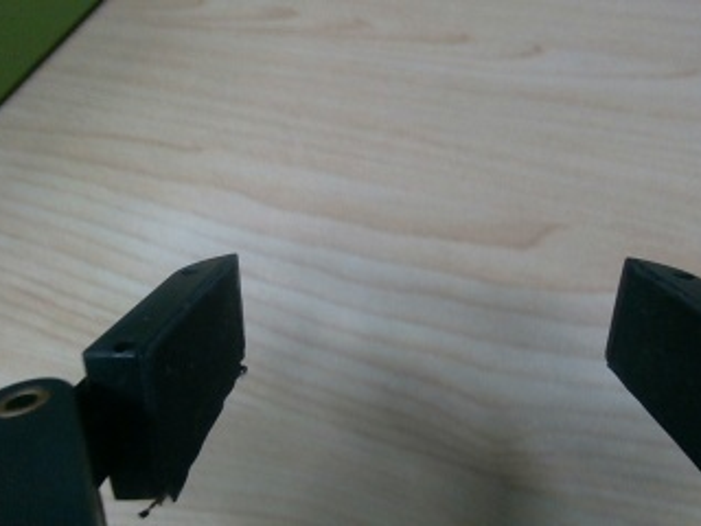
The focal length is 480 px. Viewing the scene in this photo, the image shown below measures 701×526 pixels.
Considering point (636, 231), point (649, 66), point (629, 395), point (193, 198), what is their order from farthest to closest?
point (649, 66) → point (193, 198) → point (636, 231) → point (629, 395)

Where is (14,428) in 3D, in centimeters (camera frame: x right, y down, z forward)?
(-3.9, 1.9, 5.8)

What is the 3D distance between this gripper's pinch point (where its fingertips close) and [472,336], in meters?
0.038

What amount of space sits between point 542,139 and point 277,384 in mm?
131

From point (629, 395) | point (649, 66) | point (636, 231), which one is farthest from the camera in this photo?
point (649, 66)

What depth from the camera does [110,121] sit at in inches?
7.84

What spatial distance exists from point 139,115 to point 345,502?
0.552ft

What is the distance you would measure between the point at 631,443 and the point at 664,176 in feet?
0.322

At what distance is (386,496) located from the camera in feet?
0.391

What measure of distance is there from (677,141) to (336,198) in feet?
0.431

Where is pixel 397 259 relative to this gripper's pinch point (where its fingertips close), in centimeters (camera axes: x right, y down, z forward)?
(0.0, -0.7, 4.3)

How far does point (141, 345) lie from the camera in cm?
6.7

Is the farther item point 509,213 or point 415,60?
point 415,60

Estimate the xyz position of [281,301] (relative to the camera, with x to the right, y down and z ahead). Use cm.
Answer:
(-2.1, 1.2, 15.0)

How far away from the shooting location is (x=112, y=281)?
159mm

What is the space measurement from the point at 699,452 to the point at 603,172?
120 mm

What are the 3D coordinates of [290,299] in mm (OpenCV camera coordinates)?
(-18, 11, 150)

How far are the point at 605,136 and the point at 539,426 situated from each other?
11.5 cm

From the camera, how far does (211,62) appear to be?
215mm

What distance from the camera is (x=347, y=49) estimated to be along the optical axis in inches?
8.43

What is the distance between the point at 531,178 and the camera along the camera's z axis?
0.552 feet

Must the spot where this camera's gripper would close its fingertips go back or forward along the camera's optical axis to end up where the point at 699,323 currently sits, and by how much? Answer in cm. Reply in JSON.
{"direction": "back", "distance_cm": 4.0}

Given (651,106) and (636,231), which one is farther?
(651,106)

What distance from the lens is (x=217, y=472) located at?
12.6 cm

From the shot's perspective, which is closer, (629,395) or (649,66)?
(629,395)

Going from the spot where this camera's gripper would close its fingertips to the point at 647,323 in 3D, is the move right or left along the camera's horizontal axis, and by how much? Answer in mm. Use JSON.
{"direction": "right", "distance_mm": 39}

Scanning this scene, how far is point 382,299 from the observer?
0.148m
